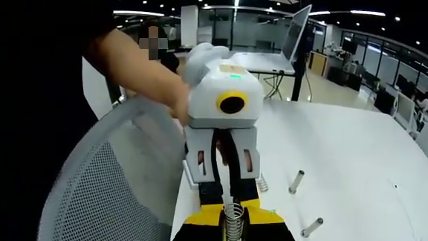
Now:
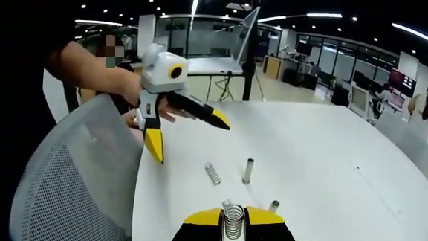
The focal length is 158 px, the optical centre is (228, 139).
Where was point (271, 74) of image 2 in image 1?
[316, 70]
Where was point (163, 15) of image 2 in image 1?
[205, 6]
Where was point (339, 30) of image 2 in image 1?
[382, 29]
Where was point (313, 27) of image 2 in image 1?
[357, 24]
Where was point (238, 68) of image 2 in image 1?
[290, 68]
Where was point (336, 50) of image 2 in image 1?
[381, 51]
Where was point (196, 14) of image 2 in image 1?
[239, 6]
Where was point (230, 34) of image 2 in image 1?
[275, 27]
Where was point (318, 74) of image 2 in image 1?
[362, 74]
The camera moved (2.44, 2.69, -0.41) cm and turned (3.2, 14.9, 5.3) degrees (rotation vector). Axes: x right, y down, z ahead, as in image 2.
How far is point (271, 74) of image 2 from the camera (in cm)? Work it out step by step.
Match in image 1: (316, 70)
Lens distortion: too large to triangulate
Depth by eye ≈ 506.9 cm
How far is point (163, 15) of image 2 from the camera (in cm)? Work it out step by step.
Match in image 1: (205, 6)
Lens distortion: too large to triangulate
Depth by eye ≈ 397.9 cm
